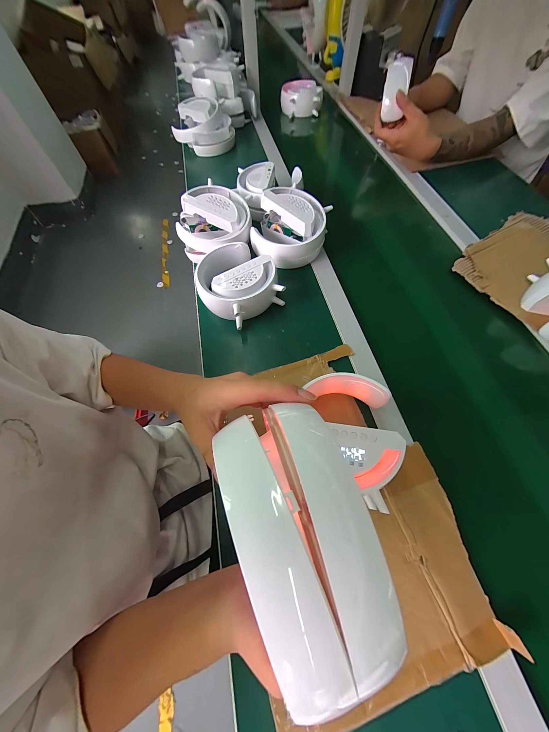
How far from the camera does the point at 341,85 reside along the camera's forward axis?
0.852 metres

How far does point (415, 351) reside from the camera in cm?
57.2

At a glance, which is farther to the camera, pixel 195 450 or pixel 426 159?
pixel 426 159

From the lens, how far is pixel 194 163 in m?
0.746

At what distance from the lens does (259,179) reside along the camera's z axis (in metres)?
0.559

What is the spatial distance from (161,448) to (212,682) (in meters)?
0.880

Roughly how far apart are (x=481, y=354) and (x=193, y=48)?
1445mm

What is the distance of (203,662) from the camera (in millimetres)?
186

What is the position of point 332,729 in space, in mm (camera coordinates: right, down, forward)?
(55, 345, 229)

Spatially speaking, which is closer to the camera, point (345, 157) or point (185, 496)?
point (185, 496)

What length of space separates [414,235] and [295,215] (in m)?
0.310

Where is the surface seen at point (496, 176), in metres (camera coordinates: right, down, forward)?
(0.664, -0.568, 0.722)

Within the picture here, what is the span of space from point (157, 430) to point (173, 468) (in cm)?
8.6

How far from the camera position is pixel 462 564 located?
0.283 metres

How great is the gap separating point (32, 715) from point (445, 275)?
799 mm

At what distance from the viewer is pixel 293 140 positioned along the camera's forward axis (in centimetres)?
93.9

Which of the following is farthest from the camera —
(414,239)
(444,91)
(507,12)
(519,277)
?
(444,91)

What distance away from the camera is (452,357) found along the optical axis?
538 millimetres

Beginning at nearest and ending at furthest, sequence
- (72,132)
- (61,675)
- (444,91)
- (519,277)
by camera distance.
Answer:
1. (61,675)
2. (519,277)
3. (444,91)
4. (72,132)

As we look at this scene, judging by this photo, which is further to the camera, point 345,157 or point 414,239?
point 345,157

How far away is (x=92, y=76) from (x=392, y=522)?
291.8 cm

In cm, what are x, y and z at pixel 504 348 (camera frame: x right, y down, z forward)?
(46.2, -3.5, 48.5)

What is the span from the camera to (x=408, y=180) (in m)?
0.678
